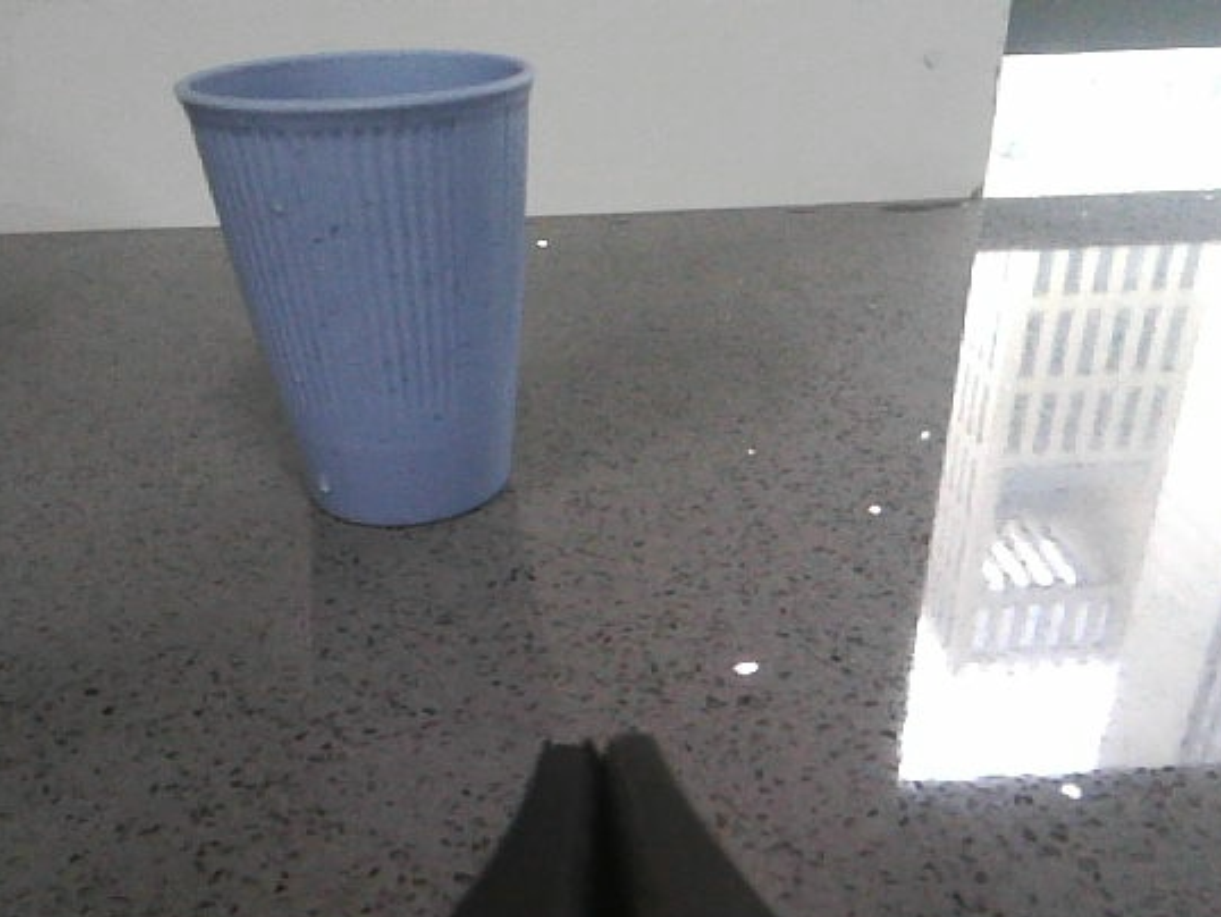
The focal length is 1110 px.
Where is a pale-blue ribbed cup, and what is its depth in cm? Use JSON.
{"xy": [366, 171], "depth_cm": 23.6}
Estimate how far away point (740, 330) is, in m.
0.415
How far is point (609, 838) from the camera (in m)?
0.092
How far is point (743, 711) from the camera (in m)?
0.223
